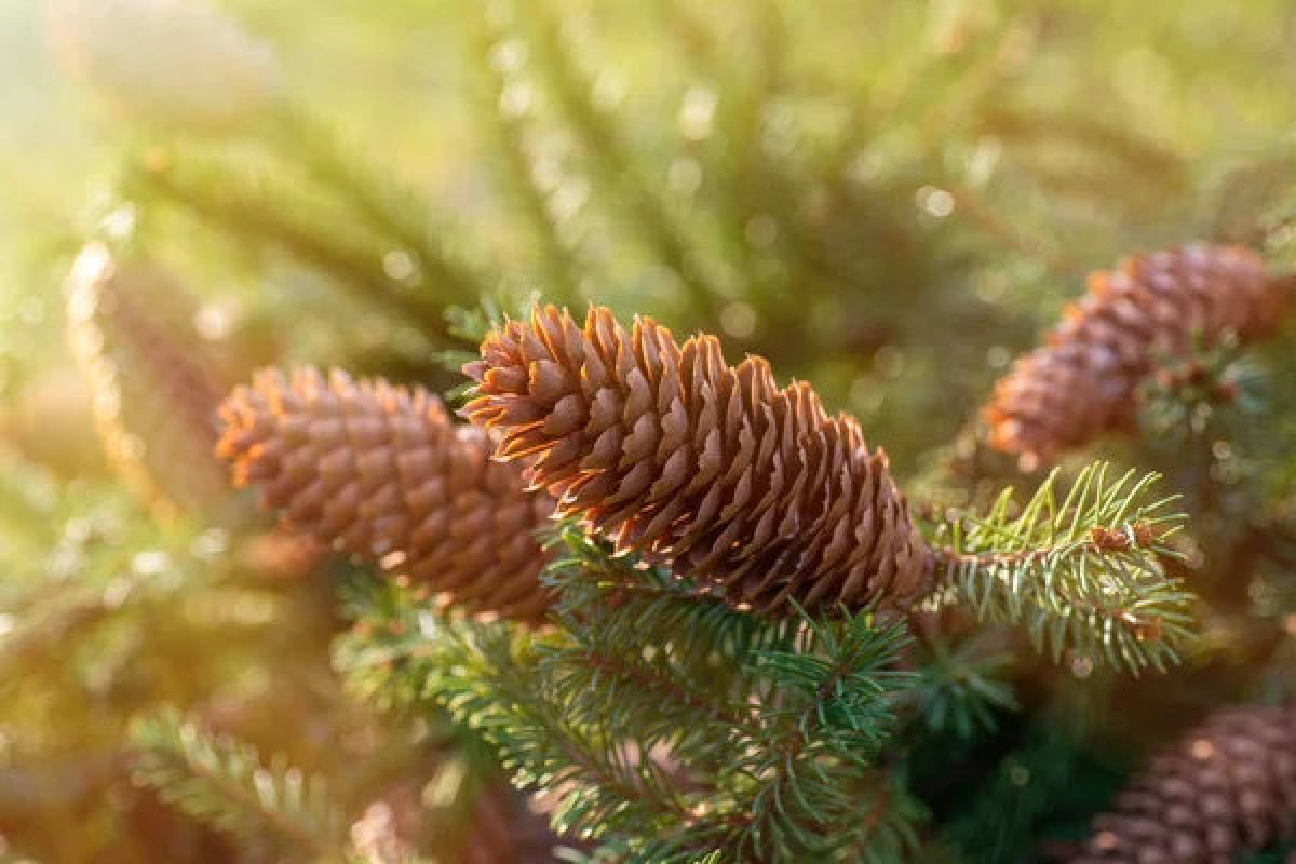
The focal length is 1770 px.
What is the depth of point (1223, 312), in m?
0.450
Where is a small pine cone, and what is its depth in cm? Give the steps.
Location: (698, 463)
Opposite edges: (482, 351), (927, 575)
Span in the image = sqrt((927 - 482)**2 + (575 - 351)**2) = 498 px
Actual span ~ 10.0 cm
Depth = focal length * actual span / span in the image = 1770 * 10.0 / 498 = 35.5 cm
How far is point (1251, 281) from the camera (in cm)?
45.6
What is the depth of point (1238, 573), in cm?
47.4
